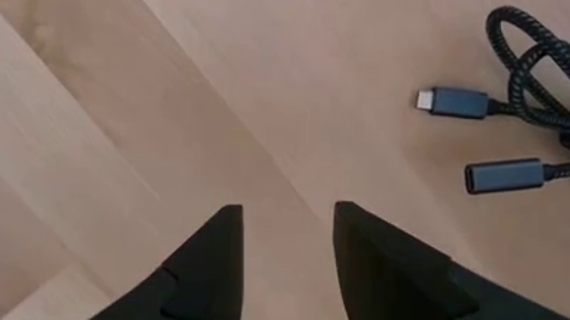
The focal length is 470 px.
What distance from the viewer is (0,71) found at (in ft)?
0.590

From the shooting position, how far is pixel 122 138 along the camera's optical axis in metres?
0.193

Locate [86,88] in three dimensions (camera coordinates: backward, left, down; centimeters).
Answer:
(-18.7, 8.2, -3.0)

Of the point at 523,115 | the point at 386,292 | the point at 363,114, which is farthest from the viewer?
the point at 363,114

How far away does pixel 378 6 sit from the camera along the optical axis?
0.651ft

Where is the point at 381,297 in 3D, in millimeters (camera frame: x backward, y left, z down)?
(-82, -16, 24)

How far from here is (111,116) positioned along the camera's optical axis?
0.624ft

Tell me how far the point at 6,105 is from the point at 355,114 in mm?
147

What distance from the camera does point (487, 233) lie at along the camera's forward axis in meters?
0.227

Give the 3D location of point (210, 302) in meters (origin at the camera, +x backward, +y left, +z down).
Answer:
(-0.062, 0.010, 0.019)

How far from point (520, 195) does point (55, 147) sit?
0.689ft

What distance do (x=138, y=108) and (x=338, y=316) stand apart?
13.2cm

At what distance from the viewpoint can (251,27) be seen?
19.2 centimetres

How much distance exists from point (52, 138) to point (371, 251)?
0.155 m

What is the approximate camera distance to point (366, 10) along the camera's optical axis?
0.649 ft

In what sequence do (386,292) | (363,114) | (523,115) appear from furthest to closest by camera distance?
(363,114) > (523,115) > (386,292)

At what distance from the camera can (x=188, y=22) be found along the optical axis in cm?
18.8

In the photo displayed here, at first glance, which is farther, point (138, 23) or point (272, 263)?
point (272, 263)

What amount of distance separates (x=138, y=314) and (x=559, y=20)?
22.2cm

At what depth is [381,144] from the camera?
0.690ft

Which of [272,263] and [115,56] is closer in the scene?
[115,56]

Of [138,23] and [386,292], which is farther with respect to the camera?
[138,23]

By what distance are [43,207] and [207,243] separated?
143 millimetres
